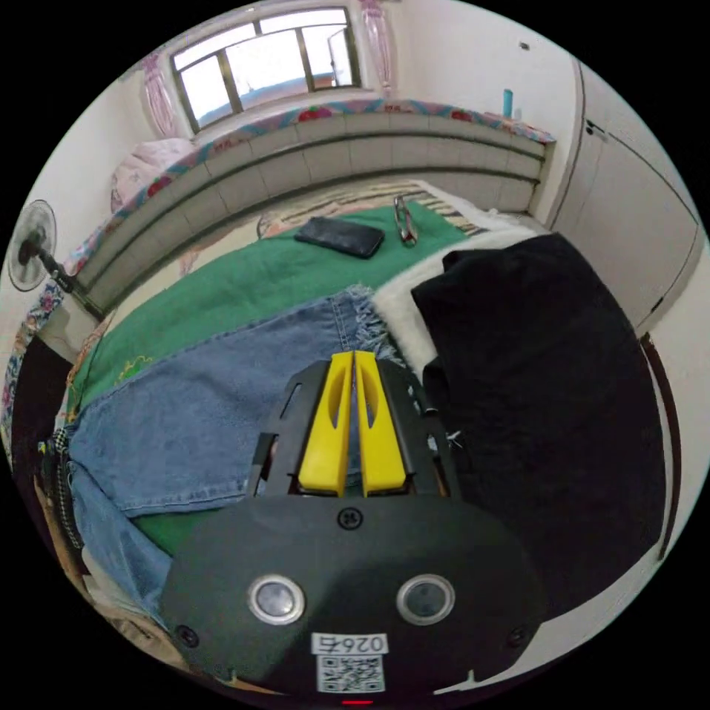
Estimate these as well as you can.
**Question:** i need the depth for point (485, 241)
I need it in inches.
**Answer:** 10.4 in.

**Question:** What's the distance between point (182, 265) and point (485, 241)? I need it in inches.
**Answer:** 35.6 in.

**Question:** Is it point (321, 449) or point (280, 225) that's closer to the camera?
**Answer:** Point (321, 449).

